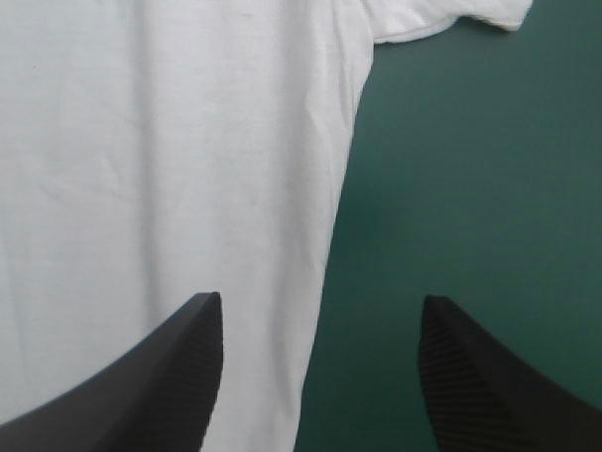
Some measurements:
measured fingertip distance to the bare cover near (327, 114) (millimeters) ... 111
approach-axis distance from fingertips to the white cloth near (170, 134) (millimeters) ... 100
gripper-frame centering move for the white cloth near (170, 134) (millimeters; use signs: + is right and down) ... -63, -26
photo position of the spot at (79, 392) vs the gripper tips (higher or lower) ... lower
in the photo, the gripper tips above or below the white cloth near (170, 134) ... below
